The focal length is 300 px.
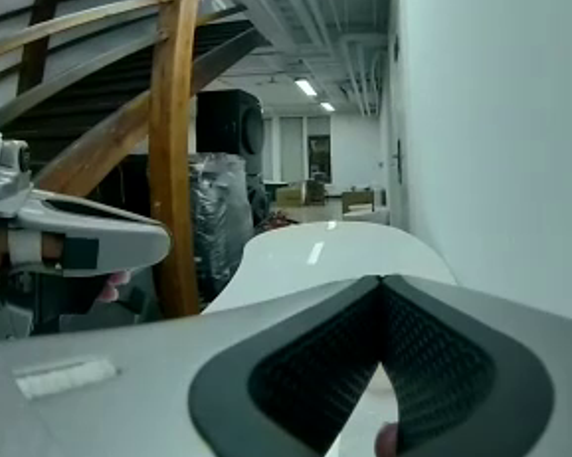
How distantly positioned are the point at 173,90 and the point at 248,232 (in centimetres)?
120.3

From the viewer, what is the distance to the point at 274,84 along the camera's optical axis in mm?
3616

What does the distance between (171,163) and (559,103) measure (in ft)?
5.06

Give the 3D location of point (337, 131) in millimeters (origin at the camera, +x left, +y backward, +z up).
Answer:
(-737, -4380, 1447)

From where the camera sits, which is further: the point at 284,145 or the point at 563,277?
the point at 284,145

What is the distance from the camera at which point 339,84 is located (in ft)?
11.71

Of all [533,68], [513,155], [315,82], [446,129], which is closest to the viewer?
[533,68]

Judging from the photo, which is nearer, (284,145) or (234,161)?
(234,161)

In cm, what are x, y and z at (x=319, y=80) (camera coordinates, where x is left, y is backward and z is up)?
(-35.0, -349.1, 184.0)

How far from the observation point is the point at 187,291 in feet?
5.46

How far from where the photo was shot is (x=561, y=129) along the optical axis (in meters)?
0.19

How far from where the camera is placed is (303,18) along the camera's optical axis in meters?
2.15

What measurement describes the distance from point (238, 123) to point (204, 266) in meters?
1.26

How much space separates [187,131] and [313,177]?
10.631 feet

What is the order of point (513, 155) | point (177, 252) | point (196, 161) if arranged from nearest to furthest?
1. point (513, 155)
2. point (177, 252)
3. point (196, 161)

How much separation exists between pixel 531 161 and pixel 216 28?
2966 mm

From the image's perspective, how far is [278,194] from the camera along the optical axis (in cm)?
503.6

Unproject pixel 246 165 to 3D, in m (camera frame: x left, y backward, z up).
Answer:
(0.374, -2.819, 0.564)

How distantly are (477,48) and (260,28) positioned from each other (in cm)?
265.5

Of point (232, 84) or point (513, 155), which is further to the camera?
point (232, 84)

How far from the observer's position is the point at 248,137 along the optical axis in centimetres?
279.8

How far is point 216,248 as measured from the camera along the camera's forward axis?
203.8cm

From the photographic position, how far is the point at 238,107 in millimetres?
2595
